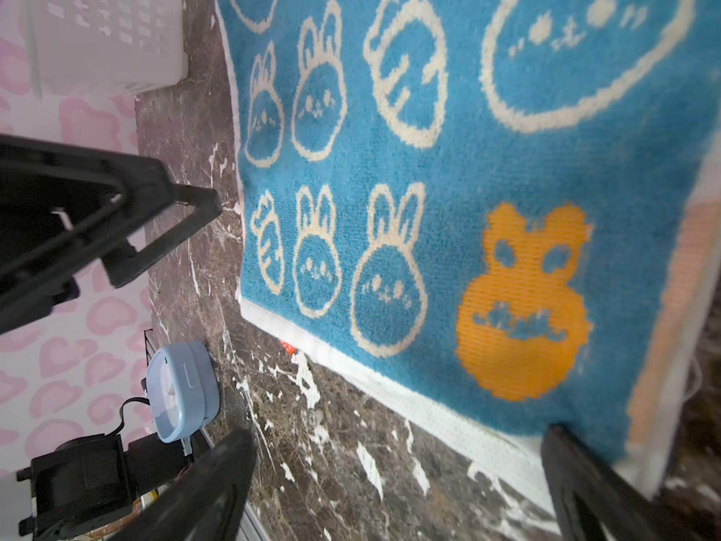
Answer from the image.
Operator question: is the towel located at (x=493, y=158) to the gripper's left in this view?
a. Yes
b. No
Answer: b. No
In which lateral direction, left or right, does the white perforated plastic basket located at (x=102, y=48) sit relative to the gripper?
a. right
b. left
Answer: b. left
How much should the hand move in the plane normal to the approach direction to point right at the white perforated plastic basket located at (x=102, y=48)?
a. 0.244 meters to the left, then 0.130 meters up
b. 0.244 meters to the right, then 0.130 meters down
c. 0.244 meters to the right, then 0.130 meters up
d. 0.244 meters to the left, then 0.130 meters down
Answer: a. 0.244 meters to the left, then 0.130 meters up
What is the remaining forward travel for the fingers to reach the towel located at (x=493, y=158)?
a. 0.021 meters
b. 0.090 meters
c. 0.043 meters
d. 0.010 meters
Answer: c. 0.043 meters
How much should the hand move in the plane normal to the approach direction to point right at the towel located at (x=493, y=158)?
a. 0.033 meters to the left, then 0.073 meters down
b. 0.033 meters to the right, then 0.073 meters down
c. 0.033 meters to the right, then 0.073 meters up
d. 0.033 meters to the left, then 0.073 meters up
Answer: c. 0.033 meters to the right, then 0.073 meters up
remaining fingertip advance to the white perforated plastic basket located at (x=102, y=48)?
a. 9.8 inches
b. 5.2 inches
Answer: a. 9.8 inches
